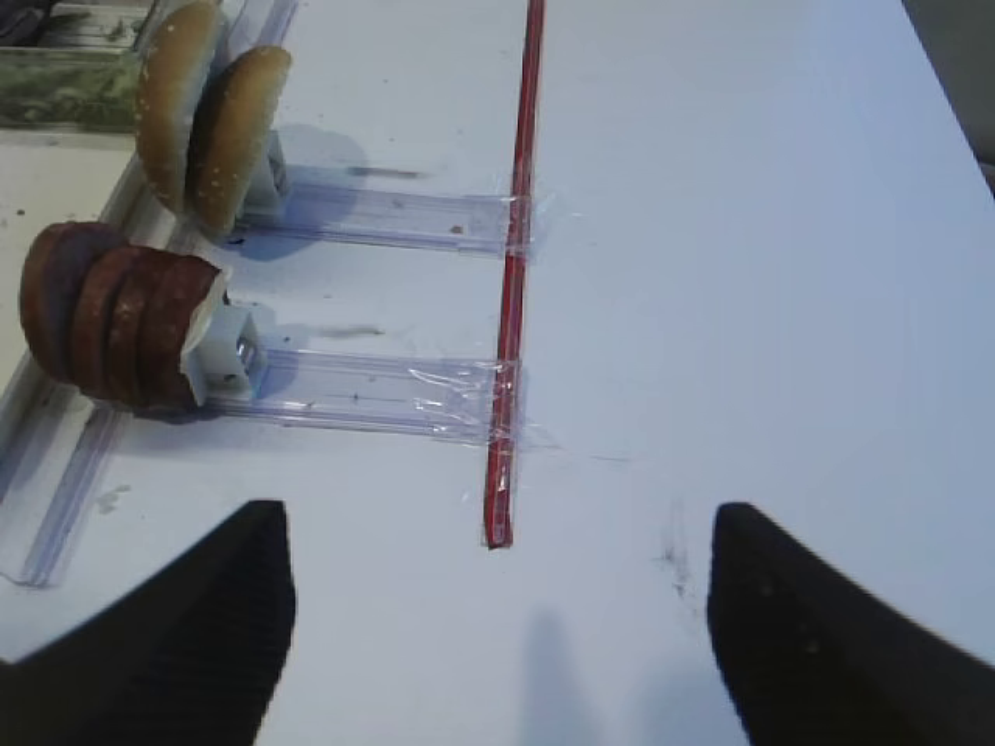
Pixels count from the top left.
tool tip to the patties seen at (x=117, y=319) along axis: 16.8 centimetres
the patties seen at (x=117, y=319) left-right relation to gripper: left
